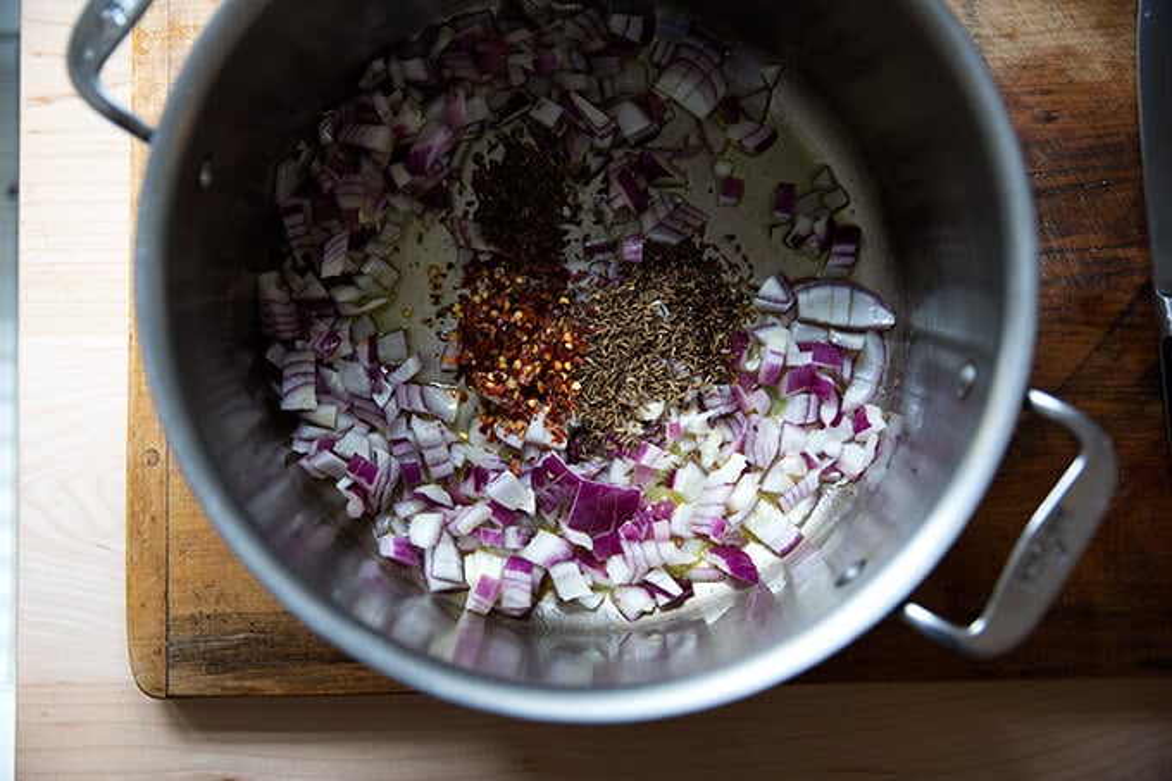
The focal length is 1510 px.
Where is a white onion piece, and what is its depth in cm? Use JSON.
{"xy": [841, 306], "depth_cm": 59.3}
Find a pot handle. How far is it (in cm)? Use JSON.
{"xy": [1038, 545], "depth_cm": 47.8}
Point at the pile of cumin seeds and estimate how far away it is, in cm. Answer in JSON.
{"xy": [655, 342], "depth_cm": 59.2}
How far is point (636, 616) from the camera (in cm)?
57.6
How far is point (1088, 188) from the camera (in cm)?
57.1
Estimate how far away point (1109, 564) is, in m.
0.565
